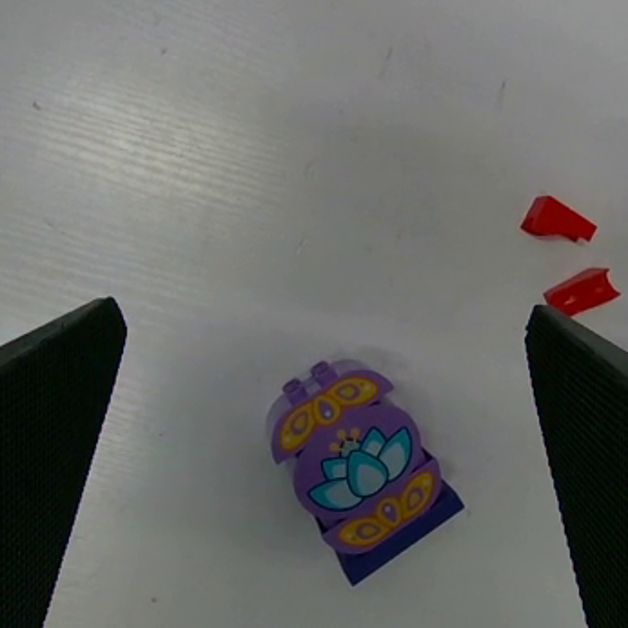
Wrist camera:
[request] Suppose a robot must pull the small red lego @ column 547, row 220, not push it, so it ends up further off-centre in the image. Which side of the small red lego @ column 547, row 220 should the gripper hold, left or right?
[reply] Right.
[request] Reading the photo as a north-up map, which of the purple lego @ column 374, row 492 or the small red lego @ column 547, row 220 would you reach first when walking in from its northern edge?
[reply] The small red lego.
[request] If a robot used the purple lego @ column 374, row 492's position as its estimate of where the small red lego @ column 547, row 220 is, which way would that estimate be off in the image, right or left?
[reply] Left.
